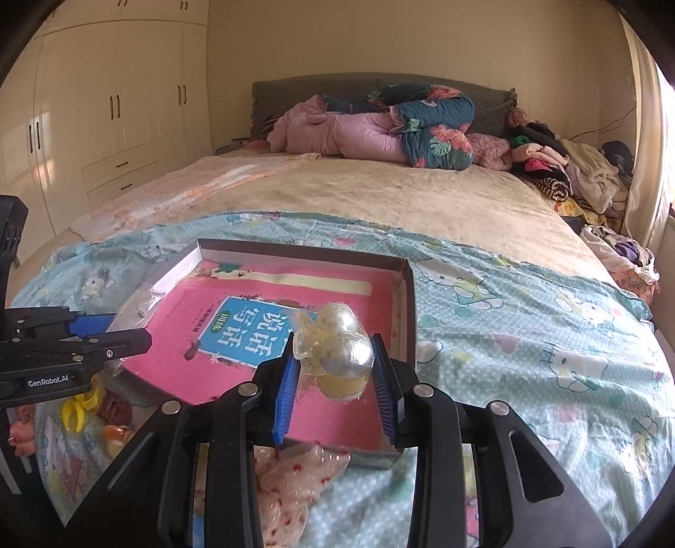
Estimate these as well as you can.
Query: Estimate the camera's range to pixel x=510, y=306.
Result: 10.7 inches
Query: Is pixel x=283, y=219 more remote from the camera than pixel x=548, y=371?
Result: Yes
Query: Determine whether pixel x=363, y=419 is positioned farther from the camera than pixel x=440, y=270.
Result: No
